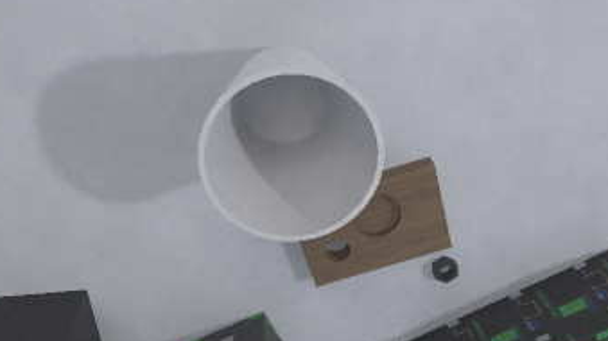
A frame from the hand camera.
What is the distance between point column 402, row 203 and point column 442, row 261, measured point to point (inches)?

Around 2.4 inches

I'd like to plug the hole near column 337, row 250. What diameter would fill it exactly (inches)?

Around 0.7 inches

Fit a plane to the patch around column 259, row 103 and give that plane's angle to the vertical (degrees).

Around 90 degrees

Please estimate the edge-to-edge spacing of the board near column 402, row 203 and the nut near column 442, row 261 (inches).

Around 0.5 inches

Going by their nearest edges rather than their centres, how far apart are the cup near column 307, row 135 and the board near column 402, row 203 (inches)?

Around 1.3 inches

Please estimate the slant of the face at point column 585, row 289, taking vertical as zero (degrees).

Around 0 degrees

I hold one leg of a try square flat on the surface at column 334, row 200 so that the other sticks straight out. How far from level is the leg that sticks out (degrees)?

Around 8 degrees

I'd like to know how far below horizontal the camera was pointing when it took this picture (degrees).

Around 66 degrees

